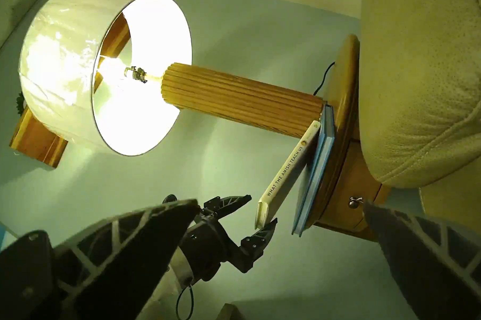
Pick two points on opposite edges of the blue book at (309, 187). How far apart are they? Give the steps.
True size: about 23.3 cm
Endpoints: (296, 234), (332, 110)
Size in pixels = sqrt((332 - 296)^2 + (234 - 110)^2) = 129 px
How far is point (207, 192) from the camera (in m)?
0.93
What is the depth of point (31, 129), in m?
0.83
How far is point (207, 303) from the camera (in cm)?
79.0
